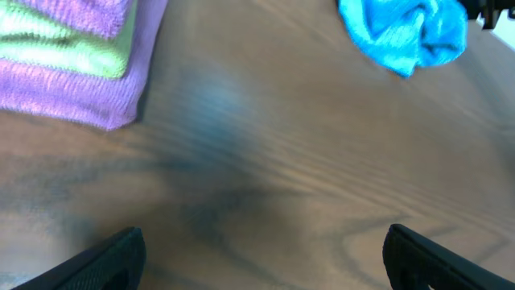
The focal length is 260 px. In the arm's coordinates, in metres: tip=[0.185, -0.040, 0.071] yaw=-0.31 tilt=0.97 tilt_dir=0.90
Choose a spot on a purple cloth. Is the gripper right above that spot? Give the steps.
Purple cloth: at (93, 101)
Spot straight below the gripper: (196, 247)
Error right in the picture ≈ -0.071 m
Error up in the picture ≈ 0.070 m
Picture right, in the arm's axes = (cos(yaw), sin(yaw)) = (cos(-0.31), sin(-0.31)) = (0.952, -0.305)
Picture up, in the arm's axes = (-sin(yaw), cos(yaw)) = (0.305, 0.952)
Move = error right · picture right + error up · picture up = -0.071 · (0.952, -0.305) + 0.070 · (0.305, 0.952) = (-0.046, 0.088) m
New position = tip + move = (0.185, -0.040) + (-0.046, 0.088) = (0.139, 0.048) m
Distance to move = √((-0.046)² + 0.088²) = 0.099 m
Lined up (within 0.02 m)? 0.099 ≥ 0.02, so no
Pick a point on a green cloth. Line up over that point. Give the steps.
Green cloth: at (42, 43)
Spot straight below the gripper: (196, 247)
Error right in the picture ≈ -0.095 m
Error up in the picture ≈ 0.085 m
Picture right, in the arm's axes = (cos(yaw), sin(yaw)) = (cos(-0.31), sin(-0.31)) = (0.952, -0.305)
Picture up, in the arm's axes = (-sin(yaw), cos(yaw)) = (0.305, 0.952)
Move = error right · picture right + error up · picture up = -0.095 · (0.952, -0.305) + 0.085 · (0.305, 0.952) = (-0.065, 0.110) m
New position = tip + move = (0.185, -0.040) + (-0.065, 0.110) = (0.120, 0.070) m
Distance to move = √((-0.065)² + 0.110²) = 0.128 m
Already lined up (within 0.02 m)? 0.128 ≥ 0.02, so no
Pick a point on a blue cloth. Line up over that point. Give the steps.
Blue cloth: at (408, 32)
Spot straight below the gripper: (196, 247)
Error right in the picture ≈ 0.223 m
Error up in the picture ≈ 0.253 m
Picture right, in the arm's axes = (cos(yaw), sin(yaw)) = (cos(-0.31), sin(-0.31)) = (0.952, -0.305)
Picture up, in the arm's axes = (-sin(yaw), cos(yaw)) = (0.305, 0.952)
Move = error right · picture right + error up · picture up = 0.223 · (0.952, -0.305) + 0.253 · (0.305, 0.952) = (0.289, 0.173) m
New position = tip + move = (0.185, -0.040) + (0.289, 0.173) = (0.474, 0.133) m
Distance to move = √(0.289² + 0.173²) = 0.337 m
Already lined up (within 0.02 m)? 0.337 ≥ 0.02, so no
